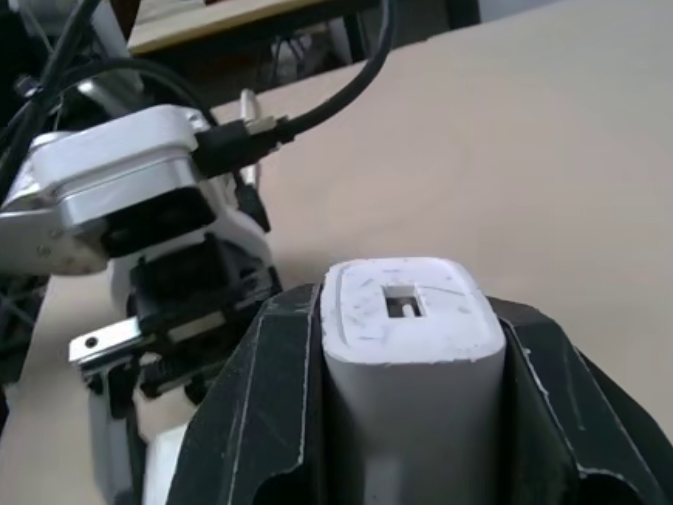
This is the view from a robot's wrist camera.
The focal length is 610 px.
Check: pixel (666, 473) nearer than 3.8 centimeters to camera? No.
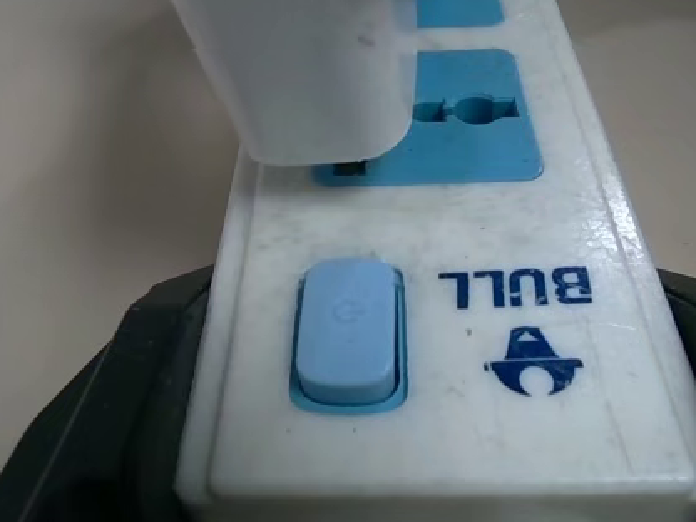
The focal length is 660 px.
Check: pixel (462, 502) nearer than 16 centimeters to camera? Yes.
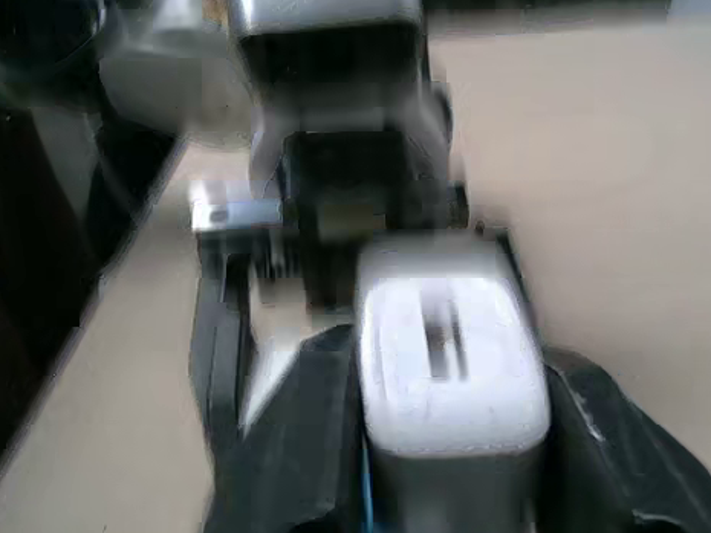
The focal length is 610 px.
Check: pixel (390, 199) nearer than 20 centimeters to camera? Yes.
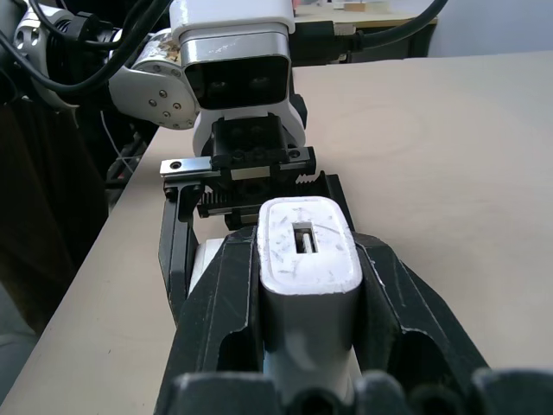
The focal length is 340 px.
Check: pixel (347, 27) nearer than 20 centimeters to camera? Yes.
